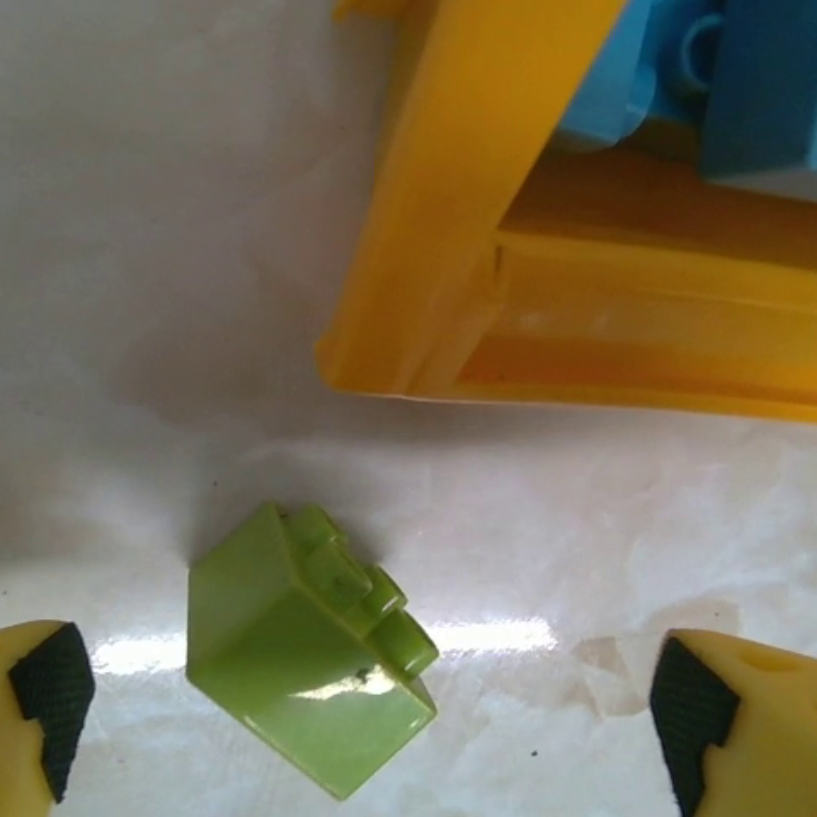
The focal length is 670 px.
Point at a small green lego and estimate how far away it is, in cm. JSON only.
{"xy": [308, 647], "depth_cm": 8.8}
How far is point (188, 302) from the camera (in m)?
0.105
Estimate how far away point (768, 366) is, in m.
0.088
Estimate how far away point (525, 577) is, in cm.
13.1
